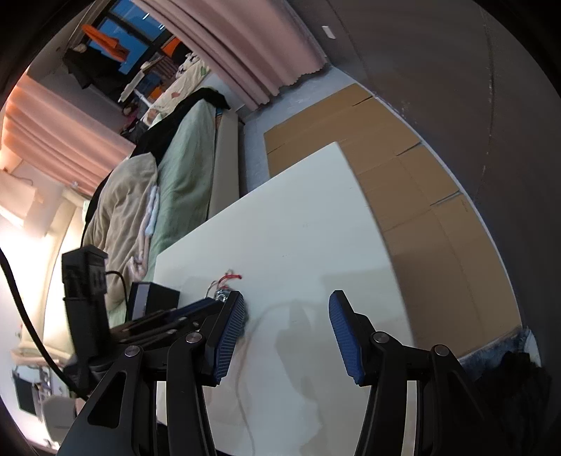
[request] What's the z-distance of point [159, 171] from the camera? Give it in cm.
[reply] About 76.7 cm.
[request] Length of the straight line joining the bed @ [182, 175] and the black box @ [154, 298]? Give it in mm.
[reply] About 513 mm.
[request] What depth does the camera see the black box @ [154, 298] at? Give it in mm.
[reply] About 292 mm.
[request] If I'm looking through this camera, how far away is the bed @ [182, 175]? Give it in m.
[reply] About 0.668 m.
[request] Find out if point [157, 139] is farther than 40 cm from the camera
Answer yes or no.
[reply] Yes.
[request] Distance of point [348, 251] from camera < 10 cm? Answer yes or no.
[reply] No.
